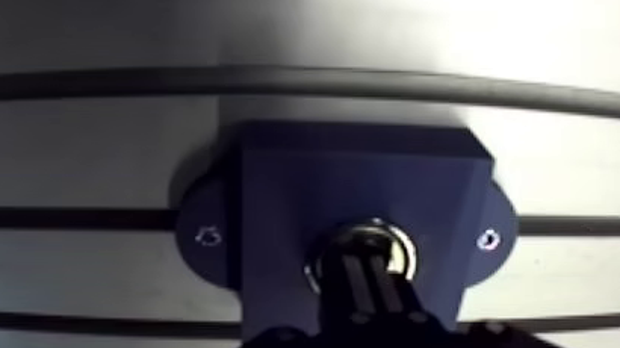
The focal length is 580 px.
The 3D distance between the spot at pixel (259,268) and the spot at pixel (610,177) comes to 13.6 cm.
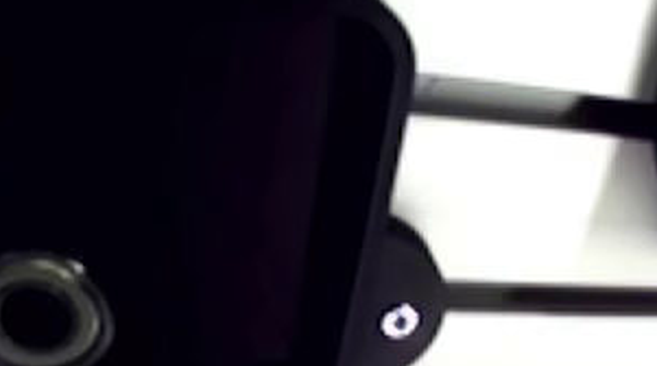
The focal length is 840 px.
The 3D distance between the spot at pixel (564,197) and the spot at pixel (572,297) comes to 3.5 cm.
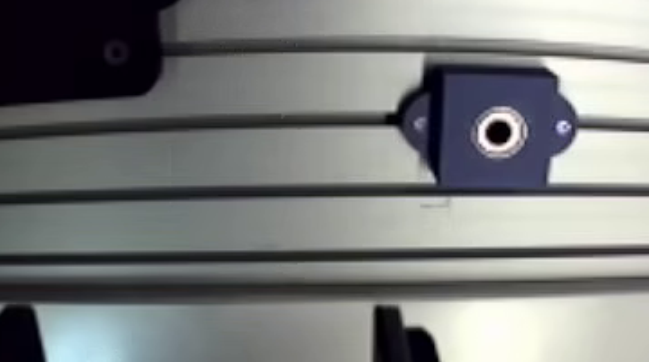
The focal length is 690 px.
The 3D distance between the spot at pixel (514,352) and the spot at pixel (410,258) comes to 11.7 cm.
